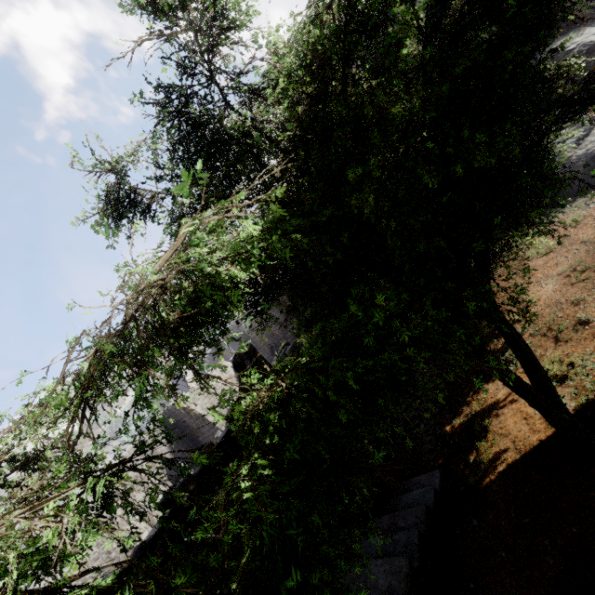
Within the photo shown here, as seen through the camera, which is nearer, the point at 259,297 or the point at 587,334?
the point at 259,297

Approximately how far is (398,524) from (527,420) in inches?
181

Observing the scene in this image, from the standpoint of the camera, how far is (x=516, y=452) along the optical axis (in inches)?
309

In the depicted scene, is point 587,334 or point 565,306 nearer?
point 587,334

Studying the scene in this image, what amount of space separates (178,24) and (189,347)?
15.5 feet

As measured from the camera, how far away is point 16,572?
1374 mm

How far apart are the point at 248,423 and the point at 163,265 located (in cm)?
175

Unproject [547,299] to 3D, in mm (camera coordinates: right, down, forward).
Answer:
(9013, 84, 10742)

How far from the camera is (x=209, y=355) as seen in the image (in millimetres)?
42438

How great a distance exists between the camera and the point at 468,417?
9.58 metres

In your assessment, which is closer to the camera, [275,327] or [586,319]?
[586,319]

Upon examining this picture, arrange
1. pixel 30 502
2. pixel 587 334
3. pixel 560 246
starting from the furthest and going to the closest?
pixel 560 246, pixel 587 334, pixel 30 502

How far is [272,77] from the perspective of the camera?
513 cm

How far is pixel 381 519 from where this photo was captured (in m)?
8.84

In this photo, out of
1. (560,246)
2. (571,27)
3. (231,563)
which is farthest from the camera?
(571,27)

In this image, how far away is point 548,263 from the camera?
477 inches

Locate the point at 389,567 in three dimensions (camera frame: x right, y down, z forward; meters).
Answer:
(2.14, 6.30, 6.94)

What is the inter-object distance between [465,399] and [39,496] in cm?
1154

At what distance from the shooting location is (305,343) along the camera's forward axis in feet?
16.2

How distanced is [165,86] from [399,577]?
34.4ft

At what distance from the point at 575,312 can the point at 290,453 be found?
37.0 ft

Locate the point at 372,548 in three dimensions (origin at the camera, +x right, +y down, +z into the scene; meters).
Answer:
(2.01, 6.76, 8.00)

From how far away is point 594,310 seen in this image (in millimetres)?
8992
